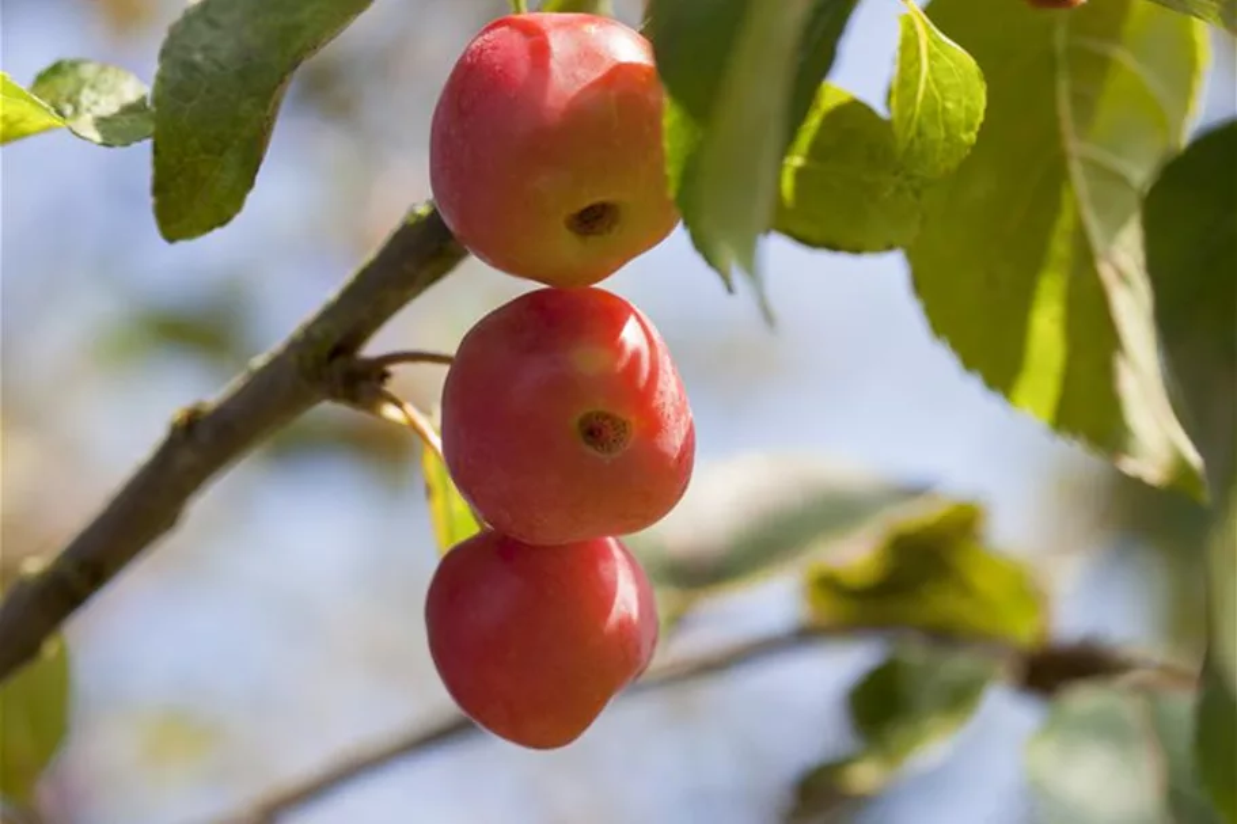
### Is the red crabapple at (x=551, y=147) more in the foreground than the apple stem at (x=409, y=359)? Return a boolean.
true

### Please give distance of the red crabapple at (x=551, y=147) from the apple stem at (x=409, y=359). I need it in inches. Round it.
Roughly 2 inches in a straight line.

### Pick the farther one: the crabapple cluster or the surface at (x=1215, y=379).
The surface at (x=1215, y=379), it's more distant.

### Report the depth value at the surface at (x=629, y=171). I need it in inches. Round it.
I'd say 10 inches.

